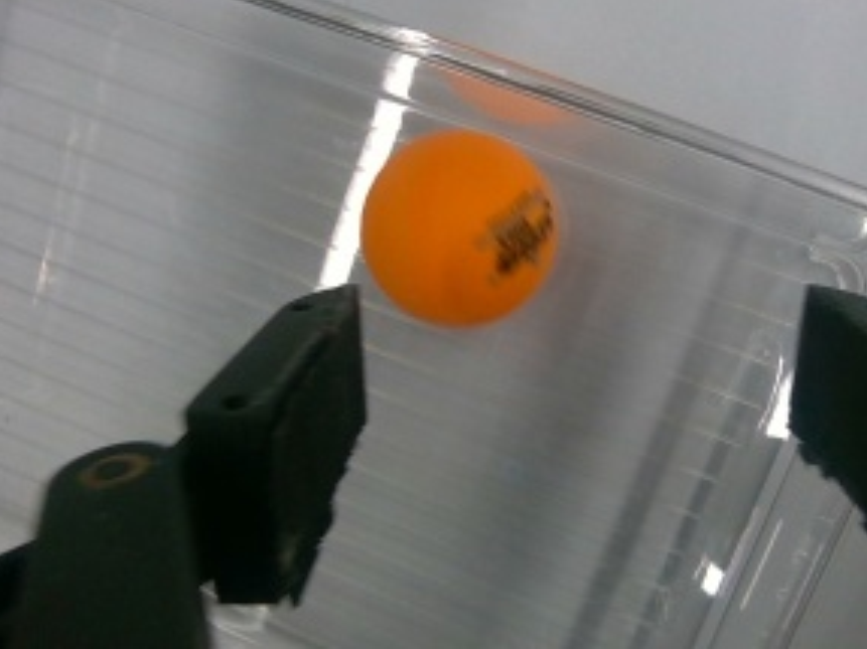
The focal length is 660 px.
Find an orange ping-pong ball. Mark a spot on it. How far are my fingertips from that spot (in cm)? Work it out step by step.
Where the fingertips would meet: at (578, 330), depth ≈ 11.4 cm
Orange ping-pong ball: at (460, 227), depth ≈ 12.4 cm
Forward = object depth - fingertip depth = 12.4 - 11.4 = 1.0 cm
Right of the fingertips ≈ -2.1 cm
Down from the fingertips ≈ -1.9 cm
Straight-line distance = √(forward² + right² + down²) = √(1.0² + (-2.1)² + (-1.9)²) = 3.0 cm
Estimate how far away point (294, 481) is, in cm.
7.4
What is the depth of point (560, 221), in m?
0.161
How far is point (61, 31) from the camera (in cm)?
17.3
